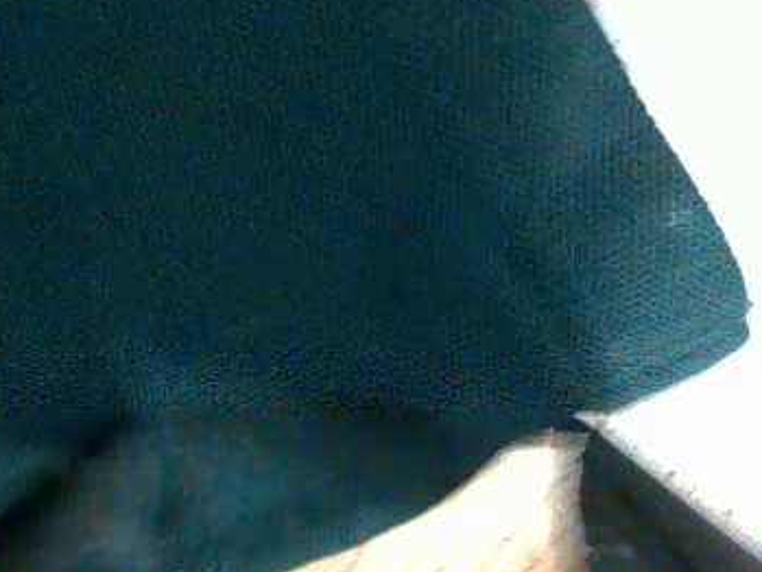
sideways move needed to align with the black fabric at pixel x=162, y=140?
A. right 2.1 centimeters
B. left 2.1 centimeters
B
